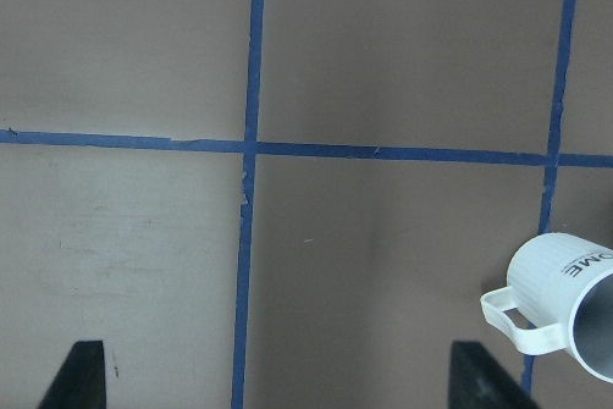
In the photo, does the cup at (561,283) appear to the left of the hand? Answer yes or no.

No

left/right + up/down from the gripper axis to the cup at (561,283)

Right by 8.4in and down by 2.3in

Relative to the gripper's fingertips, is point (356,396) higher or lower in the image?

Lower

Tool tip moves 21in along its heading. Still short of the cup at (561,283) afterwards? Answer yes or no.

No

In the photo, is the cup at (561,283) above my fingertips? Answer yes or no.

Yes

